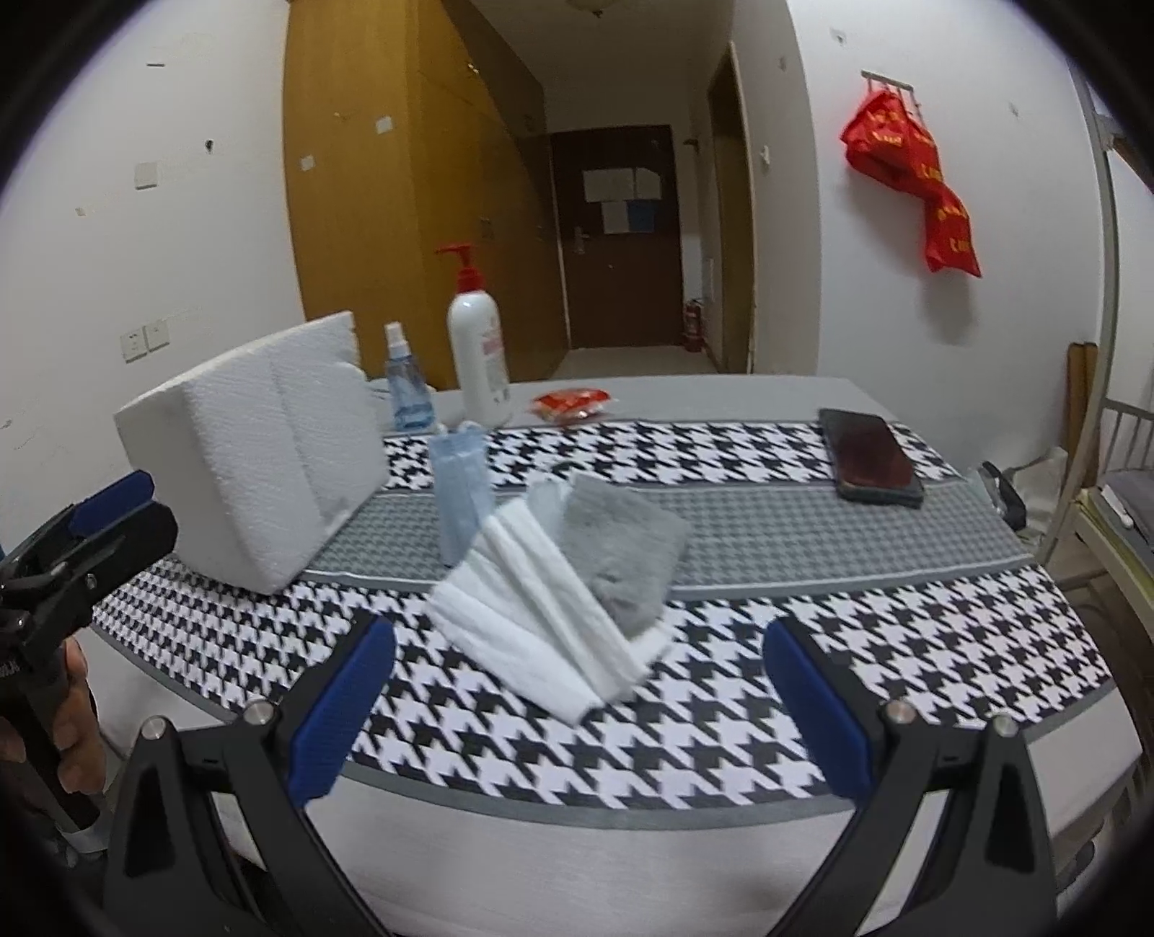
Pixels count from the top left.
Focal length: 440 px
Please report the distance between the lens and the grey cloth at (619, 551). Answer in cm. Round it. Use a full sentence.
Along the camera's viewing axis, the grey cloth at (619, 551) is 23 cm out.

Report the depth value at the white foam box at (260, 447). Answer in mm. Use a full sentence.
The white foam box at (260, 447) appears at a camera distance of 235 mm.

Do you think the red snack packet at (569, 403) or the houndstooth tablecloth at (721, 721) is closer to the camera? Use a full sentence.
Comparing the red snack packet at (569, 403) with the houndstooth tablecloth at (721, 721), the nearer to the camera is the houndstooth tablecloth.

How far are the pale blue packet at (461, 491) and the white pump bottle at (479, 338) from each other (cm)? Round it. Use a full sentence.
The segment joining the pale blue packet at (461, 491) and the white pump bottle at (479, 338) has a length of 22 cm.

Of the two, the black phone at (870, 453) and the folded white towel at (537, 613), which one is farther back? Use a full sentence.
Of the black phone at (870, 453) and the folded white towel at (537, 613), the one farther from the camera is the black phone.

